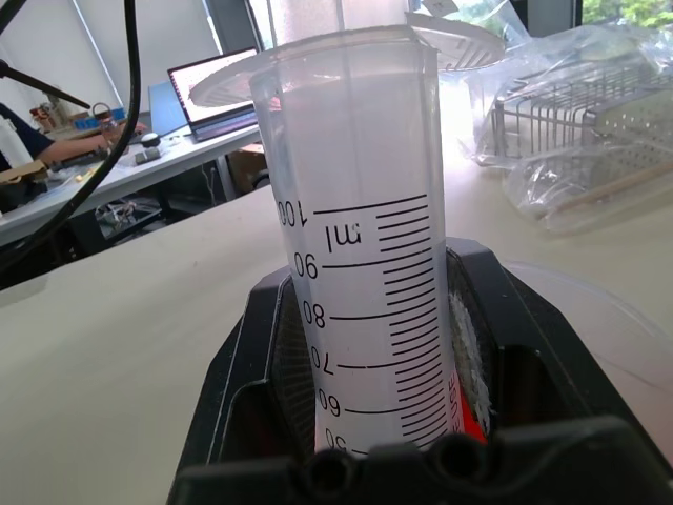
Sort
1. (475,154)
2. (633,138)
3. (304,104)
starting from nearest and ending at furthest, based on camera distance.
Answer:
1. (304,104)
2. (633,138)
3. (475,154)

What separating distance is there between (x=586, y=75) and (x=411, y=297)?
0.373 metres

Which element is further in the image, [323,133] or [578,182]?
[578,182]

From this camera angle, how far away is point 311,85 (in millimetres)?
70

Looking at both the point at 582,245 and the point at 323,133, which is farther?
the point at 582,245

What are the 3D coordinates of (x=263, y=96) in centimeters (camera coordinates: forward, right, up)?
(7.5, -1.2, 2.8)

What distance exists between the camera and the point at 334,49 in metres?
0.069

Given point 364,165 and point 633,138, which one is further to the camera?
point 633,138

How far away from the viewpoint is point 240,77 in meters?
0.076

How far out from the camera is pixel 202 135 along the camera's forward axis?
1.258 m

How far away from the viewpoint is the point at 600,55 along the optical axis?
0.377m

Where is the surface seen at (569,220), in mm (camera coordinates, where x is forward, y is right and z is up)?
(292, 169, 22)

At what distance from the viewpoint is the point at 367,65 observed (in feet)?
0.226

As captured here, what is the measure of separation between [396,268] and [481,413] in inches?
1.12

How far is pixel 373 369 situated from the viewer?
0.262 feet

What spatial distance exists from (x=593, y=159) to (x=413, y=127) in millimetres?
278

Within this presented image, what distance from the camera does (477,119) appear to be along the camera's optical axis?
44.1cm

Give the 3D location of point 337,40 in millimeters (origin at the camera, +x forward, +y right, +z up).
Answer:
(68, 1, 35)

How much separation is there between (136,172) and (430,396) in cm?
115.4

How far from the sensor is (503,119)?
0.370 metres

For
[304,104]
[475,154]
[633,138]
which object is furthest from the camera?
[475,154]

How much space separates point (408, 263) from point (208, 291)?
0.286 m

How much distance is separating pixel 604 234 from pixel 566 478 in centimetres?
29.1
